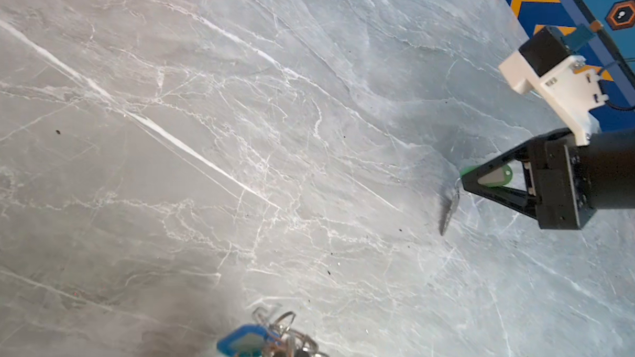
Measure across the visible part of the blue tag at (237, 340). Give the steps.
True span ≈ 3.4 cm
Opposite edges: (219, 340), (272, 340)
Apparent span = 272 - 219 = 53 px
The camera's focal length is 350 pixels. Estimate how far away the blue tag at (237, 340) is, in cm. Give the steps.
Depth = focal length * true span / apparent span = 350 * 3.4 / 53 = 22.5 cm
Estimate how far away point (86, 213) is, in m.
0.225
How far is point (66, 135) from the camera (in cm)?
23.8
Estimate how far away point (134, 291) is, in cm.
21.9
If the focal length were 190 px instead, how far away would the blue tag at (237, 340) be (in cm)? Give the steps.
Depth = focal length * true span / apparent span = 190 * 3.4 / 53 = 12.2 cm
